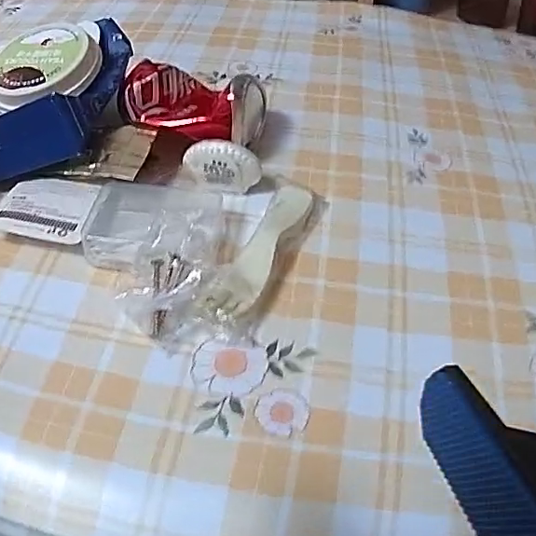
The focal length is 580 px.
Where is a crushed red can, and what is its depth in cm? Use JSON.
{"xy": [158, 96], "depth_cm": 41.2}
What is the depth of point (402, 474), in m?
0.238
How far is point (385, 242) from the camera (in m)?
0.348
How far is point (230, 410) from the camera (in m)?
0.271
